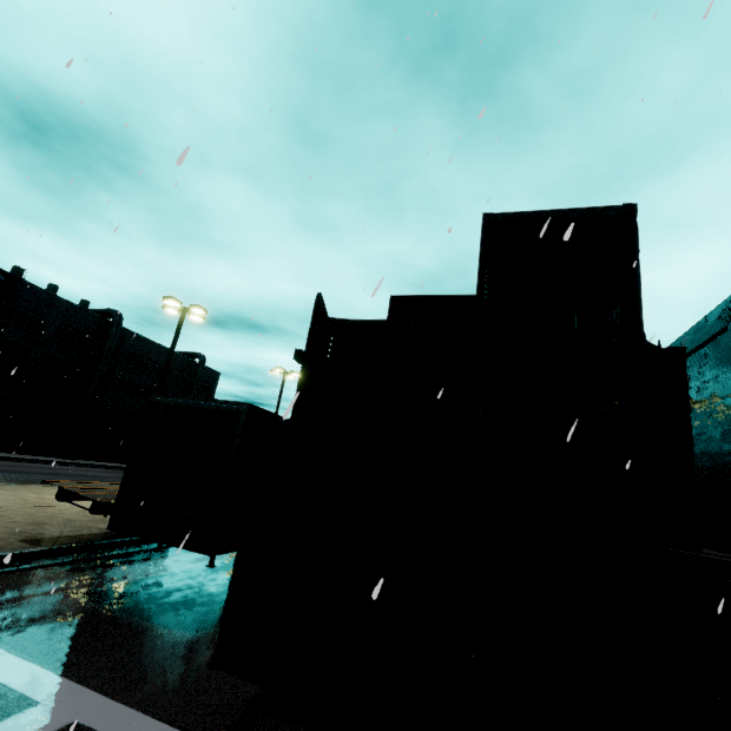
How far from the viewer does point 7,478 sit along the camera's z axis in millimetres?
20691

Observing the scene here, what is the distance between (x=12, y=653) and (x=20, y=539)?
5.66m

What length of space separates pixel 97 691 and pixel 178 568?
565 cm

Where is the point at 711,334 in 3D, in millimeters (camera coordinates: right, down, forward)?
(13294, -1211, 14493)

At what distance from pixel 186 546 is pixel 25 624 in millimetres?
2412

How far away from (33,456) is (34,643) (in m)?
38.1

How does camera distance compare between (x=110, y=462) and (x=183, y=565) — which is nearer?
(x=183, y=565)

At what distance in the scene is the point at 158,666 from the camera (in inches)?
210

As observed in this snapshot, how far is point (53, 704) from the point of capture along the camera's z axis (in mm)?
4256

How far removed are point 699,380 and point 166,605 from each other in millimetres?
19874

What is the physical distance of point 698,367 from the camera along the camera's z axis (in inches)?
616

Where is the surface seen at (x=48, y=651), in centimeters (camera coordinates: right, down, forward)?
(-447, 403, 529)

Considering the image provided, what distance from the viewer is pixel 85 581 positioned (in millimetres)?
7991

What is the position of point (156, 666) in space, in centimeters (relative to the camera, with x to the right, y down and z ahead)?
(-298, 428, 533)

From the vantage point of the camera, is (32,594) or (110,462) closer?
(32,594)

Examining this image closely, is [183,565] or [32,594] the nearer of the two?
[32,594]

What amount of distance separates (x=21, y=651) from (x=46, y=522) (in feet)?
25.7

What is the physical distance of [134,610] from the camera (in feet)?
23.0

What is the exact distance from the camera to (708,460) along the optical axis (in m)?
14.5

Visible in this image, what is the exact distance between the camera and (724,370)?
13.9 metres

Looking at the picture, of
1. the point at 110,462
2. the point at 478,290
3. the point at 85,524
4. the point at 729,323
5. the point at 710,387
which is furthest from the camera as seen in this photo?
the point at 110,462

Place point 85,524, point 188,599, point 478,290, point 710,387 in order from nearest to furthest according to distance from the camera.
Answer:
1. point 478,290
2. point 188,599
3. point 85,524
4. point 710,387

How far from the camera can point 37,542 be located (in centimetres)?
923
